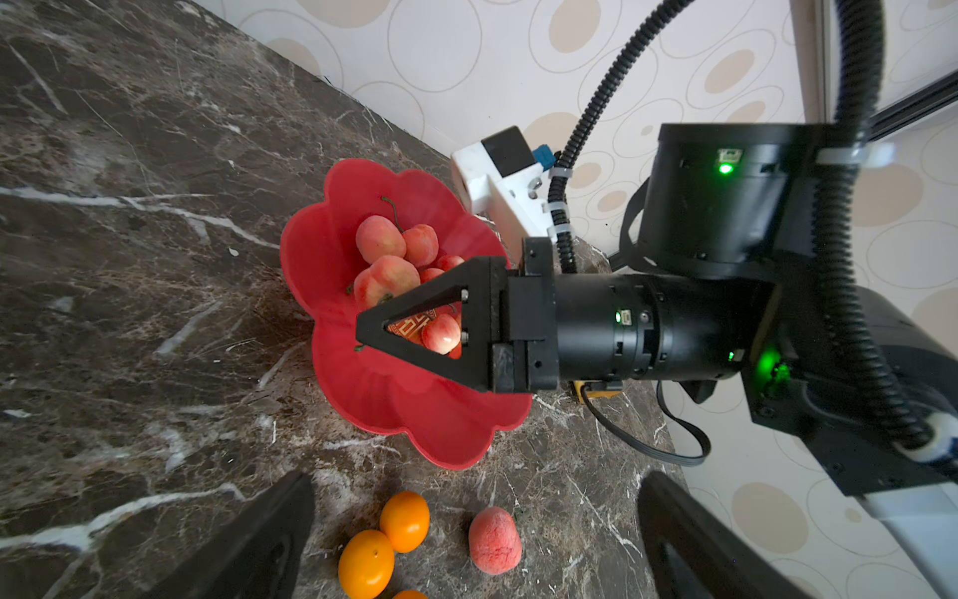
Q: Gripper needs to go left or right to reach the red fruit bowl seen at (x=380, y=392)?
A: Left
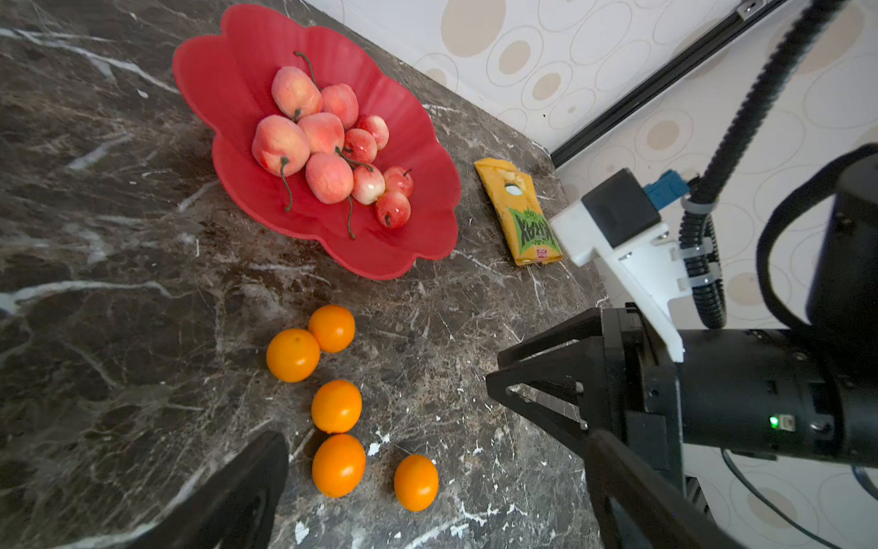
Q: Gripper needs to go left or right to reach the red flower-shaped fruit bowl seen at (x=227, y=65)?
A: Left
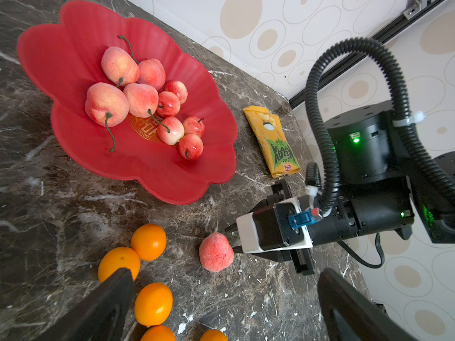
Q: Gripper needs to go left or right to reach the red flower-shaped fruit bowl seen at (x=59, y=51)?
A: Left
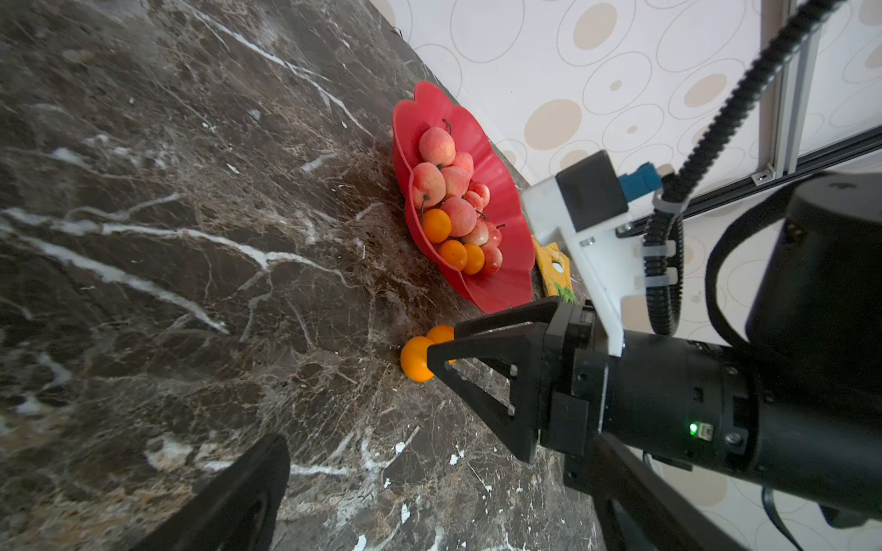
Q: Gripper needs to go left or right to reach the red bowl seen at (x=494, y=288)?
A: Right
